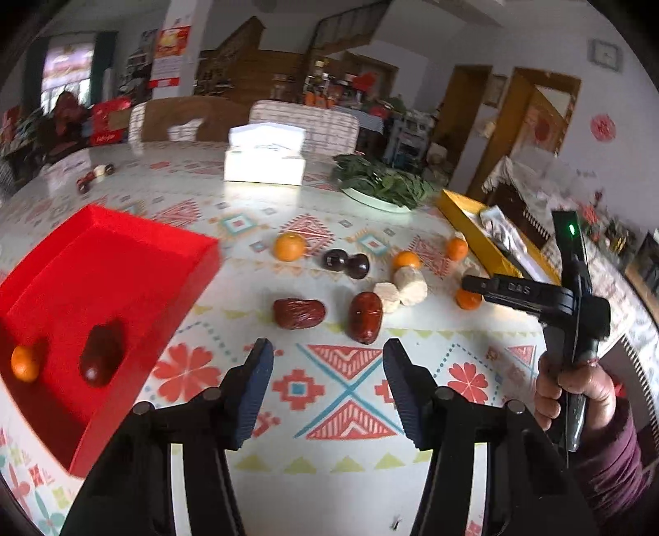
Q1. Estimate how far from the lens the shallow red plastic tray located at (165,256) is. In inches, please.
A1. 9.0 inches

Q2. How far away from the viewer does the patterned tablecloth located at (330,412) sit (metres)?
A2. 0.162 metres

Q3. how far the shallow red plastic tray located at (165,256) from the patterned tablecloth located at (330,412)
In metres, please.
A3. 0.221 metres

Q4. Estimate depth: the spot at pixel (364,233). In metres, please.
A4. 0.358 metres

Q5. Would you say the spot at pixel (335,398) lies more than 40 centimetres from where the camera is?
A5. no

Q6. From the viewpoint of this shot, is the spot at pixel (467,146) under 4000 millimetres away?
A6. yes

